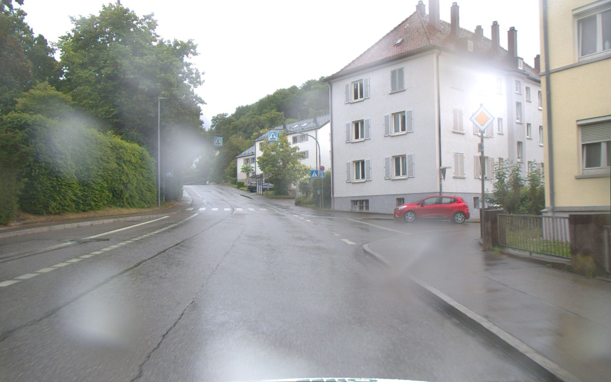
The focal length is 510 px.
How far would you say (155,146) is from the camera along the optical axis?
1581 inches

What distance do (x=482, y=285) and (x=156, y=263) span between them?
6.44 m

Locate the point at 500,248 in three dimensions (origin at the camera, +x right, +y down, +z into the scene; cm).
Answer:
(408, 123, 1101)

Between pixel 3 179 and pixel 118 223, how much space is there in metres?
6.17

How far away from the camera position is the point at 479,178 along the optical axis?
3450 cm

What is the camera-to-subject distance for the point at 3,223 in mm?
18182

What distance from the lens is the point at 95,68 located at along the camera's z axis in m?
39.6

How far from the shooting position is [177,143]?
41876 mm

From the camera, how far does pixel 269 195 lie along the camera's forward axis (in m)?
67.5

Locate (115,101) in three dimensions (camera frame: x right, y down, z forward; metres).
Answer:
(-15.24, -6.44, 40.07)

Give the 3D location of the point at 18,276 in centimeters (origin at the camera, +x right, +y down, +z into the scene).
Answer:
(-514, 148, 904)

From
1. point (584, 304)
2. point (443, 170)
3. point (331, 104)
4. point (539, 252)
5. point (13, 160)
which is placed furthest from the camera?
point (331, 104)

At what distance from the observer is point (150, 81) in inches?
1534

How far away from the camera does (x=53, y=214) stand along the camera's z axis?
22.1 meters

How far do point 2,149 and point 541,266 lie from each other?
16824 mm

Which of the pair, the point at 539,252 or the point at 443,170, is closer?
the point at 539,252

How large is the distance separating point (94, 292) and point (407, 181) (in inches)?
1081

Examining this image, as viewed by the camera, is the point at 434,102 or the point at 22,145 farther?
the point at 434,102

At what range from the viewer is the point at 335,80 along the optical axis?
38435 mm

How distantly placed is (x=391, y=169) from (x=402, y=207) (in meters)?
6.86

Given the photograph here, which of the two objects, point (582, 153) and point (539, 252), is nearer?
point (539, 252)

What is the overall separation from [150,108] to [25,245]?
2609 cm

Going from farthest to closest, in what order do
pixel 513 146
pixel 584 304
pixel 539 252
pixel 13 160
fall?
pixel 513 146 > pixel 13 160 > pixel 539 252 > pixel 584 304
